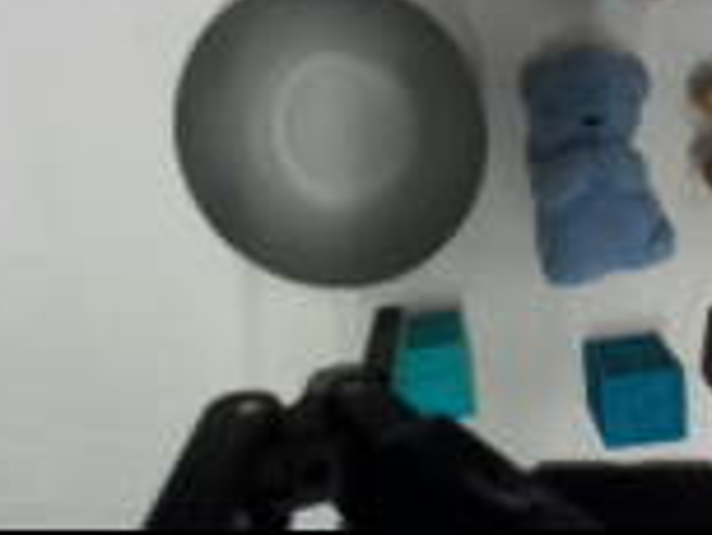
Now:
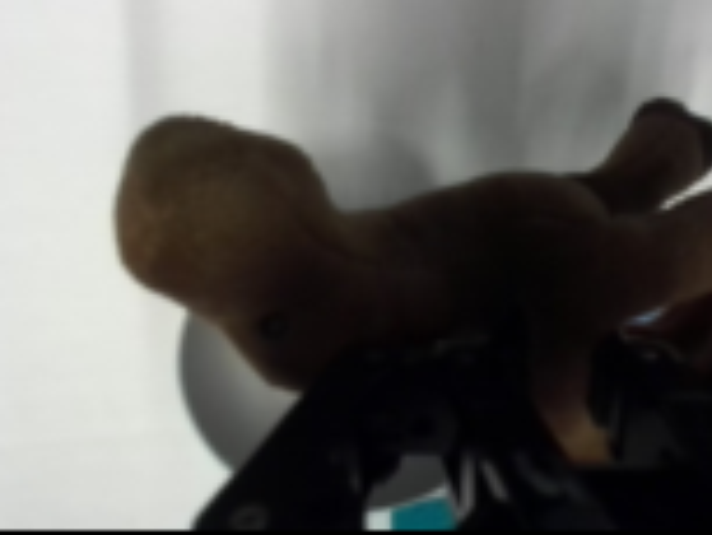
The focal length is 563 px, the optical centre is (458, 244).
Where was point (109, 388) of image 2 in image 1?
[123, 192]
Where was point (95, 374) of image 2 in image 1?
[111, 178]
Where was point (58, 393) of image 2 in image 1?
[79, 196]
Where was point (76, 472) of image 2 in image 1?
[98, 276]
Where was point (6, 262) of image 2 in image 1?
[29, 65]
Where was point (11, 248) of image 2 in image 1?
[33, 52]
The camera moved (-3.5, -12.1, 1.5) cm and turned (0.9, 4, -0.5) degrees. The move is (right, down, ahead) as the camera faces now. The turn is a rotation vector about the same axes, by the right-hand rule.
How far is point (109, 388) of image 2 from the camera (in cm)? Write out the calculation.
In image 1: (123, 192)
Lens distortion: small
With the camera's turn undone = (123, 192) rotated by (-0.9, -4, 0.5) degrees = (68, 196)
Parallax in y = 196 − 388 = -192 px
Pixels from centre = 196 − 244 = -48 px
Depth = (focal length × move down − pixels from centre × move ahead) ÷ parallax = (563 × (-12.1) − (-48) × 1.5) ÷ (-192) = (-6812.3 − (-72)) ÷ (-192) = -6740.3 ÷ (-192) = 35.1 cm
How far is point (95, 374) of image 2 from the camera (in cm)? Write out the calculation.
In image 1: (111, 178)
Lens distortion: small
With the camera's turn undone = (111, 178) rotated by (-0.9, -4, 0.5) degrees = (56, 181)
Parallax in y = 181 − 374 = -193 px
Pixels from centre = 181 − 244 = -63 px
Depth = (focal length × move down − pixels from centre × move ahead) ÷ parallax = (563 × (-12.1) − (-63) × 1.5) ÷ (-193) = (-6812.3 − (-94.5)) ÷ (-193) = -6717.8 ÷ (-193) = 34.8 cm
